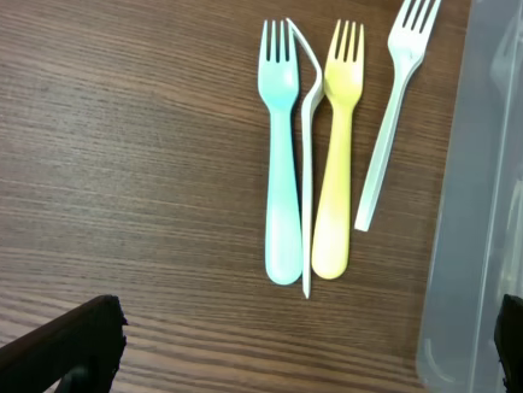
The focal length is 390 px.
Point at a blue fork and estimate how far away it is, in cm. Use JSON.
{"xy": [277, 66], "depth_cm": 24.2}
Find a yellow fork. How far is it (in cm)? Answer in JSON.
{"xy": [344, 68], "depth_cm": 25.1}
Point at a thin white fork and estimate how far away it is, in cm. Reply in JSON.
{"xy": [411, 30], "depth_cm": 26.4}
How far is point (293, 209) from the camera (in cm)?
23.3
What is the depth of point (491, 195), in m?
0.26
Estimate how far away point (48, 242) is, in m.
0.21
